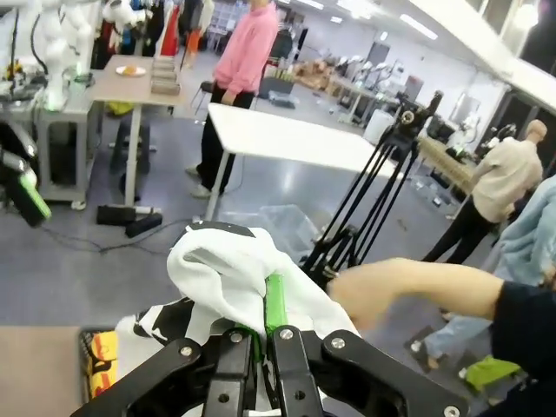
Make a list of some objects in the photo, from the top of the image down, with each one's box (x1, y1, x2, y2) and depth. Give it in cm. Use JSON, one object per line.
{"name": "white table", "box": [207, 27, 228, 51], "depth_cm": 604.9}
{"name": "white table", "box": [331, 76, 375, 124], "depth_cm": 592.2}
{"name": "black office chair", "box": [190, 81, 213, 116], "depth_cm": 360.3}
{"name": "clear plastic bin", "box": [268, 90, 299, 109], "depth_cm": 513.5}
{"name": "black tripod", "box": [301, 92, 441, 289], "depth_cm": 123.9}
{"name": "white table", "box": [205, 103, 394, 221], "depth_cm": 156.6}
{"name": "black office chair", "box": [110, 116, 150, 175], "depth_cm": 241.6}
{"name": "clear plastic bin", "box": [411, 176, 458, 215], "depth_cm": 424.2}
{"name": "clear plastic bin", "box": [260, 204, 318, 261], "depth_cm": 249.5}
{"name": "clear plastic bin", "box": [218, 212, 290, 255], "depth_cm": 226.1}
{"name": "black tray", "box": [77, 327, 114, 404], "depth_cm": 41.8}

